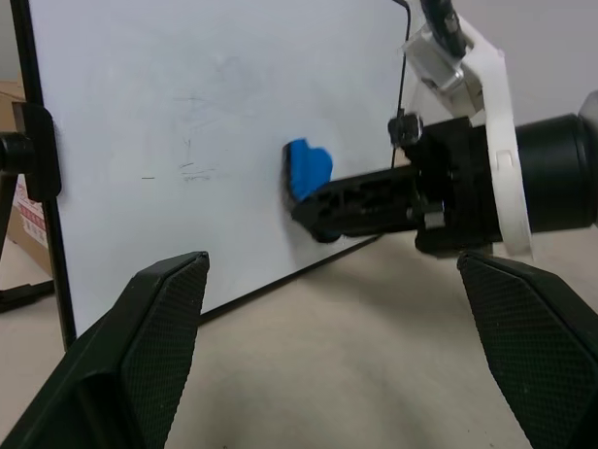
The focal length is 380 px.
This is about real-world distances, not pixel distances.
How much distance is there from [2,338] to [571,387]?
0.227m

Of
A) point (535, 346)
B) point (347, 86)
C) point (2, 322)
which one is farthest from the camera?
point (347, 86)

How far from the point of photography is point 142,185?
16.0 centimetres

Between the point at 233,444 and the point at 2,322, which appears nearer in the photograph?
the point at 233,444

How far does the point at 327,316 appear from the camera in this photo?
0.230 metres

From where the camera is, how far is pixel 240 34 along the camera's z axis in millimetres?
182

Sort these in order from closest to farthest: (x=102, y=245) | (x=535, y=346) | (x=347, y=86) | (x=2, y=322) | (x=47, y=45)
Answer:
(x=535, y=346)
(x=47, y=45)
(x=102, y=245)
(x=2, y=322)
(x=347, y=86)

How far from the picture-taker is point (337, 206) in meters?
0.207

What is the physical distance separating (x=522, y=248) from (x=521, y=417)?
91 mm

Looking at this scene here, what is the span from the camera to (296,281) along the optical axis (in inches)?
10.13

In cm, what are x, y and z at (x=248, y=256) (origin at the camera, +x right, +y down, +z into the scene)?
(-2.9, 1.8, 21.5)

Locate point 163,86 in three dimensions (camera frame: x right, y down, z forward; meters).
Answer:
(-0.056, -0.057, 0.157)

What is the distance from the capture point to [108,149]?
0.145 meters

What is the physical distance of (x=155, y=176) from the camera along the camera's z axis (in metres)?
0.164

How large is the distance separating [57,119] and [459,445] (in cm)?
20.0

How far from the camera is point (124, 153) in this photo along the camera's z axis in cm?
15.1

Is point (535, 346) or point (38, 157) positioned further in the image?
point (38, 157)

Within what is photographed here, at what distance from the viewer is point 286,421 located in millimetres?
161

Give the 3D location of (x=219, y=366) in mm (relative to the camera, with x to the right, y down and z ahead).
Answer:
(-38, 68, 181)

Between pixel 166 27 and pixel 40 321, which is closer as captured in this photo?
pixel 166 27

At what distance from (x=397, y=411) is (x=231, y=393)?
0.076 metres

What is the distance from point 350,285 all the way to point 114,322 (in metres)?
0.210

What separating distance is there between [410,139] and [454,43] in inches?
1.69
